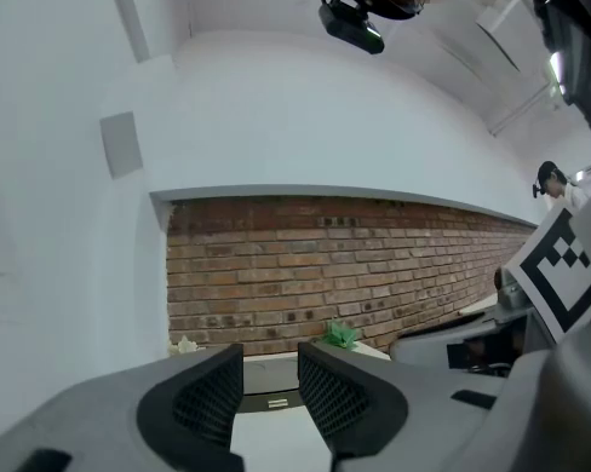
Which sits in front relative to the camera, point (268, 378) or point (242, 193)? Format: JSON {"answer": "point (268, 378)"}
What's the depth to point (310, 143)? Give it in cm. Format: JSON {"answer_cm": 79.4}
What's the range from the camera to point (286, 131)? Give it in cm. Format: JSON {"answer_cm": 78.2}
